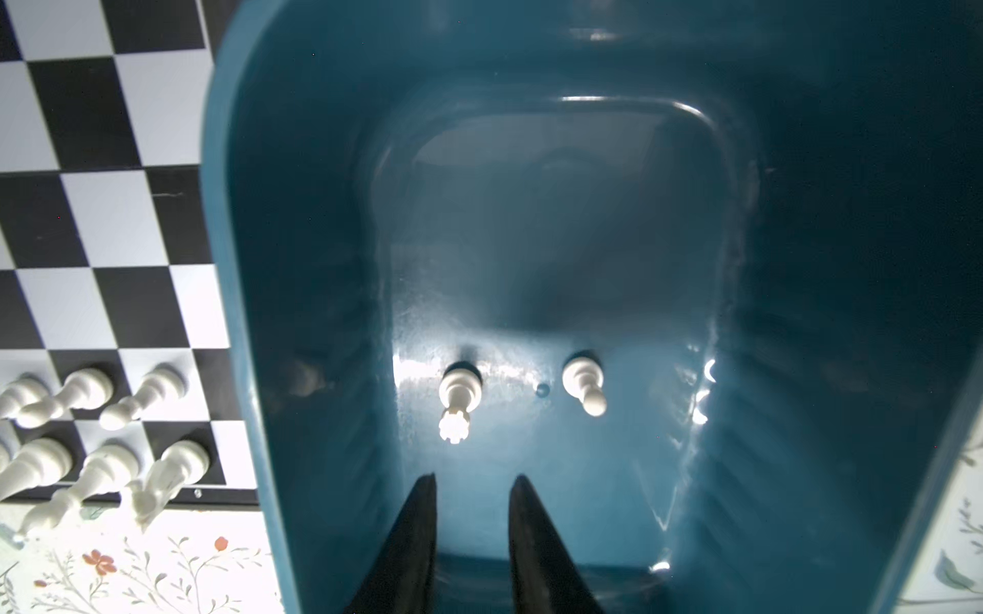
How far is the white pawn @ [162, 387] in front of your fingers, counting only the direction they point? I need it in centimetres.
Around 4.8 centimeters to go.
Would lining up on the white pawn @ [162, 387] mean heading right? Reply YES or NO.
NO
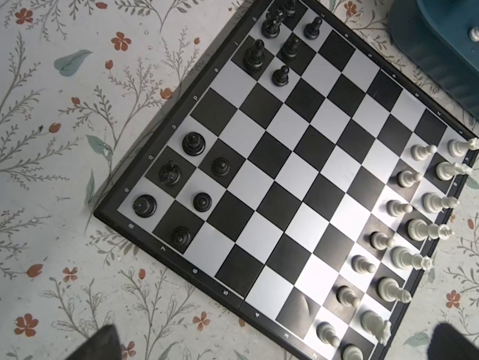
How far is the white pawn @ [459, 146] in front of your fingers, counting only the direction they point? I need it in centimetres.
Around 24.4 centimeters to go.
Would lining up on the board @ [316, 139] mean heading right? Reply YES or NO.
YES
